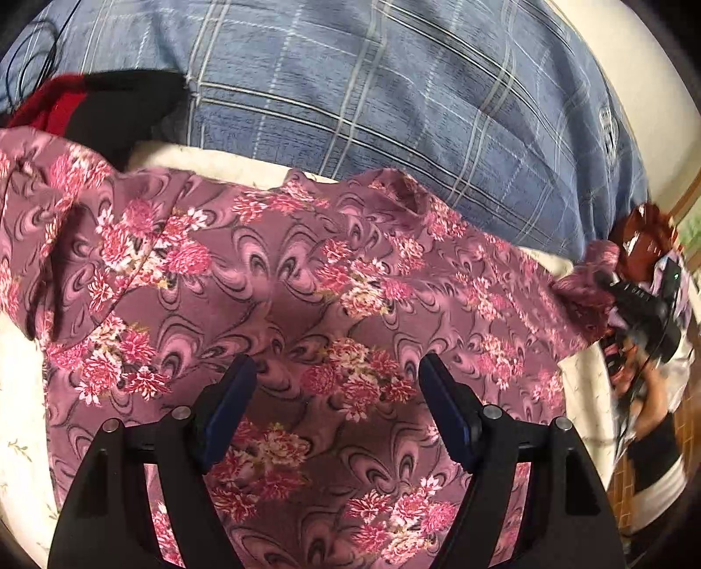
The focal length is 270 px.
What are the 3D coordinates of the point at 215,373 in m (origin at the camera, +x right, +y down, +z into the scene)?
(-0.063, 0.043, 0.119)

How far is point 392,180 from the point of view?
0.248 m

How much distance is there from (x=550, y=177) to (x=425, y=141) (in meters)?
0.226

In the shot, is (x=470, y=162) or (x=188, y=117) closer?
(x=188, y=117)

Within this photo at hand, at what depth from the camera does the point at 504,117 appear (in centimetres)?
22.1

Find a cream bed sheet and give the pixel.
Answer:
[18, 437]

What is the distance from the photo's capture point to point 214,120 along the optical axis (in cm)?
18.3

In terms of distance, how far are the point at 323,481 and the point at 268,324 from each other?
0.094 meters

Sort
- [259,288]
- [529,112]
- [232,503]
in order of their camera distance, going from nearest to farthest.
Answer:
[232,503], [259,288], [529,112]

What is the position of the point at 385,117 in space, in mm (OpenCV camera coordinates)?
(42, -161, 216)

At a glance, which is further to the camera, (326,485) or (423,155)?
(423,155)

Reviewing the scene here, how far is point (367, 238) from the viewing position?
21.9 cm

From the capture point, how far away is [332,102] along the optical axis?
0.651ft

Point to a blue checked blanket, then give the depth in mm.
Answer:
(372, 101), 204 mm

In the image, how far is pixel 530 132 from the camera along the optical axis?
0.769ft

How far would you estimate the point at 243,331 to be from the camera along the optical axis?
141 mm

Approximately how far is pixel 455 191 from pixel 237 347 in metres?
0.280

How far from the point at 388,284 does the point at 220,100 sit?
216mm

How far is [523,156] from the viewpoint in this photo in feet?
0.840

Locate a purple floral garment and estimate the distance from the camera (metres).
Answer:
(306,285), 0.176 metres
